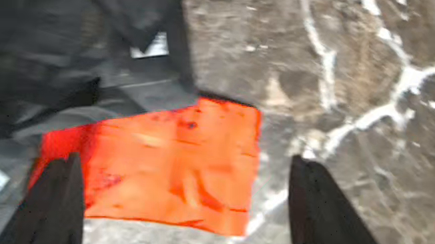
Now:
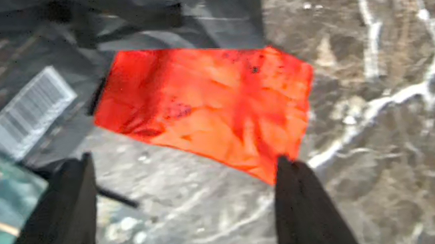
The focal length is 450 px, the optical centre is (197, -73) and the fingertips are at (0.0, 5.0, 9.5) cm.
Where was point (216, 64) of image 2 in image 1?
[146, 128]
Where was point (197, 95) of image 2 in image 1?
[126, 162]
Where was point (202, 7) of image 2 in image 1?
[125, 76]
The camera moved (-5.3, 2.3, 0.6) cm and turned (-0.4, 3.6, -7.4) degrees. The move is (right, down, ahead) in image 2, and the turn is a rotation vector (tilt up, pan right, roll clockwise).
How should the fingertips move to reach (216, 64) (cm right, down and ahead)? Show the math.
In image 1: (146, 128)
Lens distortion: small
Without the rotation = (146, 128) rotated by (0.4, -3.6, 7.4) degrees = (92, 116)
Shift in x = 92 − 216 = -124 px
Pixels from centre = 92 − 197 = -105 px
Depth = (focal length × move right − pixels from centre × move ahead) ÷ shift = (450 × (-5.3) − (-105) × 0.6) ÷ (-124) = (-2385 − (-63)) ÷ (-124) = -2322 ÷ (-124) = 18.7 cm
Right of the camera ≈ 0.8 cm
Down from the camera ≈ 5.4 cm
Offset = (right, down, depth) − fingertips = (0.8, 5.4, 18.7) − (0.0, 5.0, 9.5) = (0.8, 0.4, 9.2) cm
Is that point where the fingertips would close? no
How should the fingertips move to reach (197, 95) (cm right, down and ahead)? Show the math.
In image 1: (126, 162)
Lens distortion: small
Without the rotation = (126, 162) rotated by (0.4, -3.6, 7.4) degrees = (67, 148)
Shift in x = 67 − 197 = -130 px
Pixels from centre = 67 − 197 = -130 px
Depth = (focal length × move right − pixels from centre × move ahead) ÷ shift = (450 × (-5.3) − (-130) × 0.6) ÷ (-130) = (-2385 − (-78)) ÷ (-130) = -2307 ÷ (-130) = 17.7 cm
Right of the camera ≈ 0.0 cm
Down from the camera ≈ 6.2 cm
Offset = (right, down, depth) − fingertips = (0.0, 6.2, 17.7) − (0.0, 5.0, 9.5) = (0.0, 1.2, 8.2) cm
Is that point where the fingertips would close? no
